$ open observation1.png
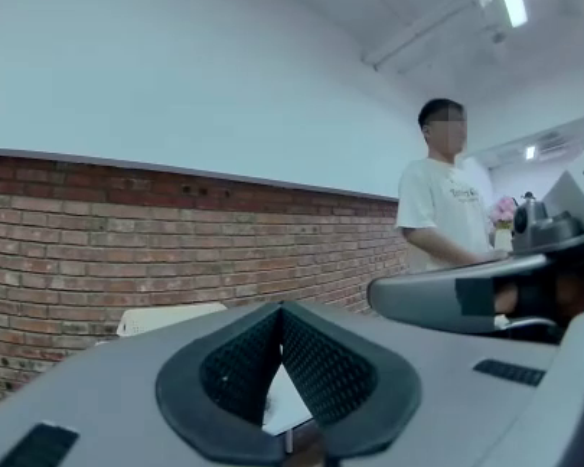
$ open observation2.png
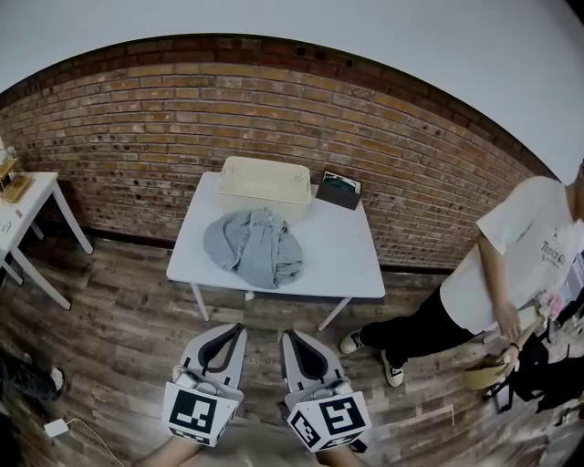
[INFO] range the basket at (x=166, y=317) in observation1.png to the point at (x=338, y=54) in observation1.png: 200.4cm
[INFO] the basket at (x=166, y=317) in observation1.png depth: 71.4cm
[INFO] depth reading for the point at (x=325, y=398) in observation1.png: 8.1cm
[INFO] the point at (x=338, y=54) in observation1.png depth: 134.1cm
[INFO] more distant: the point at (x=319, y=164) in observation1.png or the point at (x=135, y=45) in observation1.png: the point at (x=319, y=164) in observation1.png
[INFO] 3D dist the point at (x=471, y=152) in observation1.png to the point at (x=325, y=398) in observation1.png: 351.2cm
